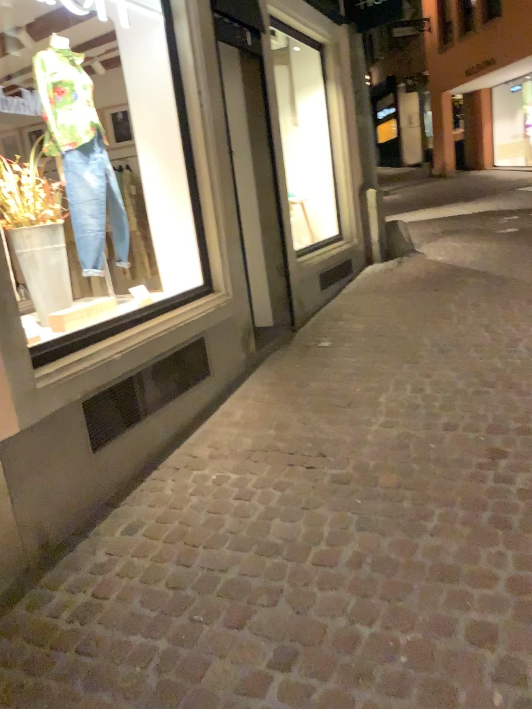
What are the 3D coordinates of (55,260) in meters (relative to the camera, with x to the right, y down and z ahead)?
(-1.15, -0.48, 3.24)

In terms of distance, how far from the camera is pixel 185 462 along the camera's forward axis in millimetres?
2898

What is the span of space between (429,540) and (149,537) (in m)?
1.07

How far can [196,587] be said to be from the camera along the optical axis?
2.02 meters

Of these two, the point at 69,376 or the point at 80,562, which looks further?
the point at 69,376

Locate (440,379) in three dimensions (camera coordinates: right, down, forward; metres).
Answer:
(1.02, 0.19, 3.41)

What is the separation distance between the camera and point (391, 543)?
6.83 ft

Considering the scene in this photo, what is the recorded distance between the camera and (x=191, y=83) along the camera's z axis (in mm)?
3559

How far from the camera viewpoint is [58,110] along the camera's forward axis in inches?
132

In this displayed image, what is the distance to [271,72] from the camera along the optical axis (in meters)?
4.48

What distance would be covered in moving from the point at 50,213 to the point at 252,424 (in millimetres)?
1592

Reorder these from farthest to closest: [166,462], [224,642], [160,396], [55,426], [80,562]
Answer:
[160,396] > [166,462] > [55,426] > [80,562] > [224,642]

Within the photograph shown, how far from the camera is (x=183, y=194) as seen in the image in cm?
380

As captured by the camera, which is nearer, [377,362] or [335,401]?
[335,401]

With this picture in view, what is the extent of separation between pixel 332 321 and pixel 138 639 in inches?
131

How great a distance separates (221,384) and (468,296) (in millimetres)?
2420

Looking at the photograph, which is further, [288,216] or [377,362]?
[288,216]

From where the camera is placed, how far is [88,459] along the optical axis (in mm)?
2566

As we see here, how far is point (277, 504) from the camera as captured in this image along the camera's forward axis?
7.99 feet

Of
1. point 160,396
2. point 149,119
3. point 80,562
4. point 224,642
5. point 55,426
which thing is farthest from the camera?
point 149,119

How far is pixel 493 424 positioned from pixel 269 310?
7.62 feet

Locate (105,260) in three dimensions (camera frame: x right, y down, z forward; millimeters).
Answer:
(-964, -523, 3561)

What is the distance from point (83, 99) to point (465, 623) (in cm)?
326
